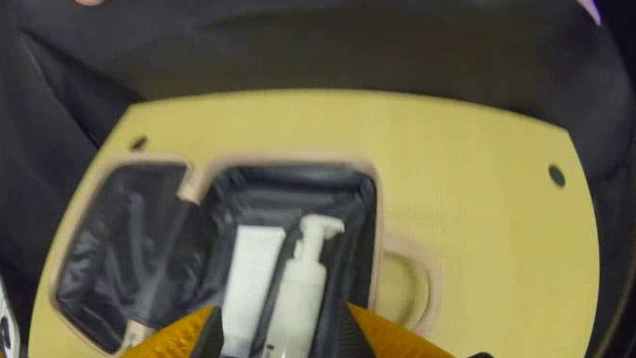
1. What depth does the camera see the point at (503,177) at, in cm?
roughly 44.4 centimetres
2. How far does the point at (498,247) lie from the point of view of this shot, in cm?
roughly 36.6 centimetres
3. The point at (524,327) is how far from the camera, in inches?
roughly 11.4 inches
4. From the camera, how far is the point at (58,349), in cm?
roughly 27.8 centimetres
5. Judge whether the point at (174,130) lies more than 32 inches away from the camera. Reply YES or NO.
NO
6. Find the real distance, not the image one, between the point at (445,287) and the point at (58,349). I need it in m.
roughly 0.579 metres
